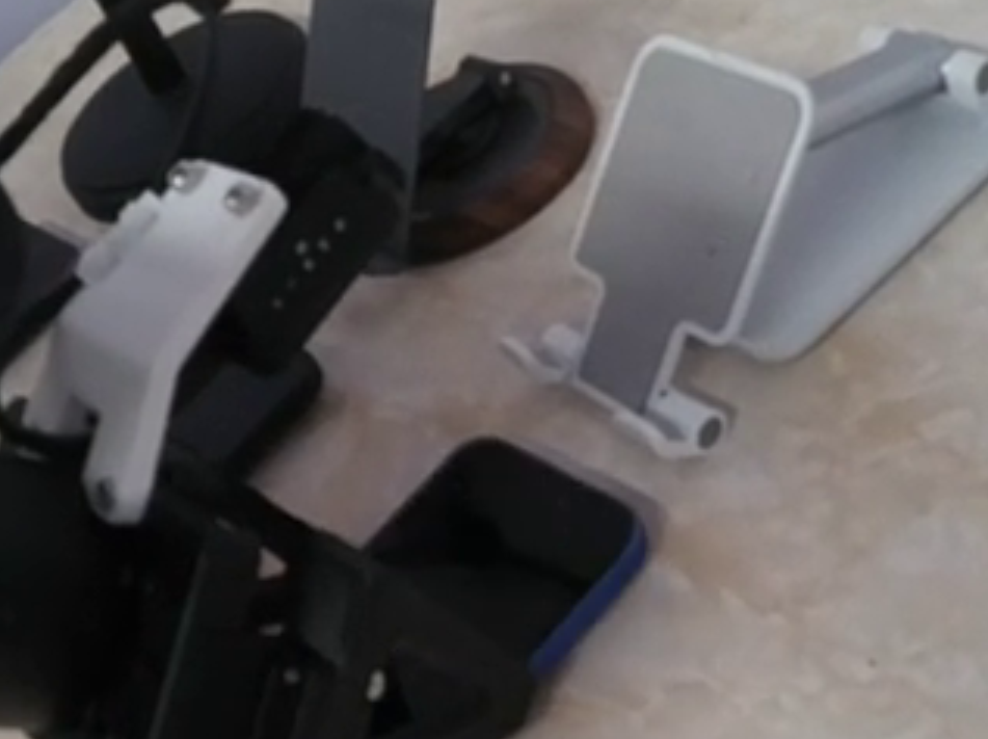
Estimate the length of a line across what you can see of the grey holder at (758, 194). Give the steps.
Physical size ≈ 8.4 cm
Opposite edges: (630, 82), (852, 310)
Size in the image = sqrt((852 - 630)^2 + (310 - 82)^2) = 318 px
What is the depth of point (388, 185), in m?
0.315
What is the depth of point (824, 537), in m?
0.370
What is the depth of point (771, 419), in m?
0.400
